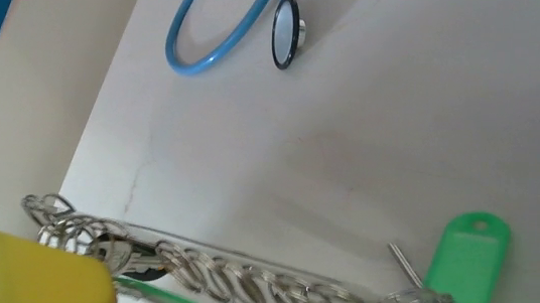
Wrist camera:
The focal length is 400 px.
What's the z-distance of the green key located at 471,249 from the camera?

About 15.5cm.

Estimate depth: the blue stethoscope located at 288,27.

Close to 25.6cm.

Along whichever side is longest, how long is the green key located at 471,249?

Maybe 3.7cm.

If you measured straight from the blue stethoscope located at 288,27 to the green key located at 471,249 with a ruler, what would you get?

It comes to 17.4cm.

